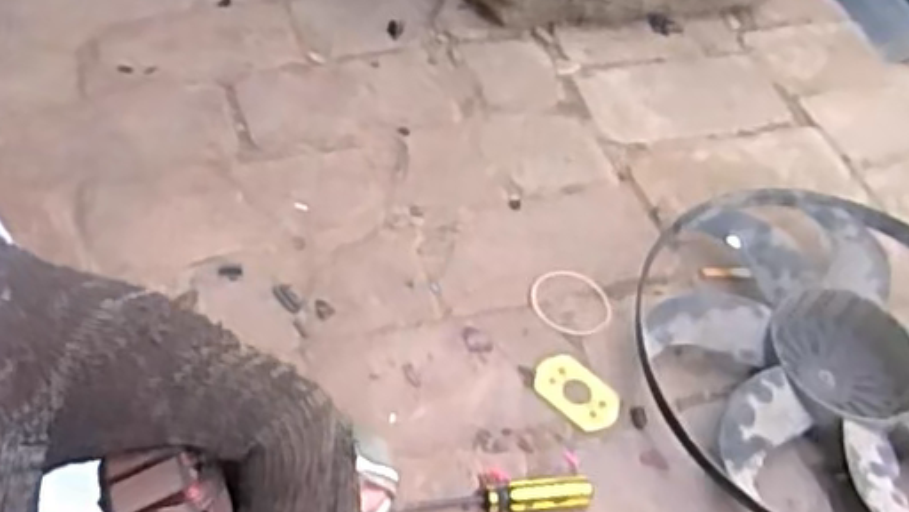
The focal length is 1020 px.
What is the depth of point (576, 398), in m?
0.85
